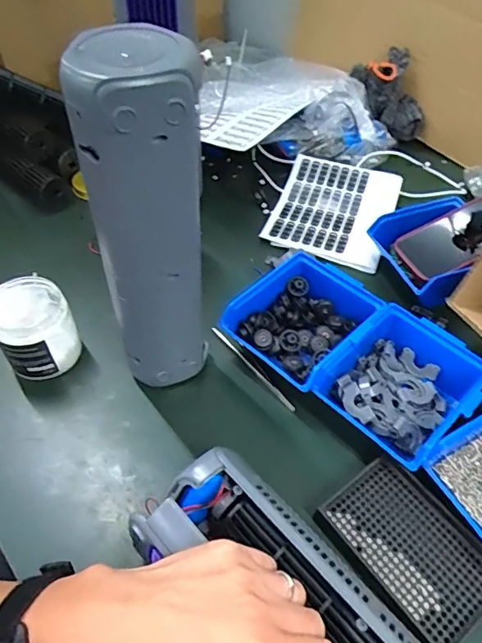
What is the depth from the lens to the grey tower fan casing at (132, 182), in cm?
41.2
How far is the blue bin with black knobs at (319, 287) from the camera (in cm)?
52.4
